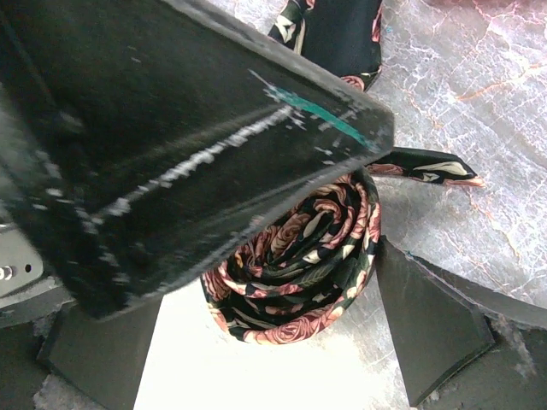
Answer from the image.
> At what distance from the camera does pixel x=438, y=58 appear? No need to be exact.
189 mm
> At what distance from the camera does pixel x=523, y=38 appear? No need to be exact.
177 mm
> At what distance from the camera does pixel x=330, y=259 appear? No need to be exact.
139 mm
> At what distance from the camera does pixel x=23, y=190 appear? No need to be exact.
58 mm
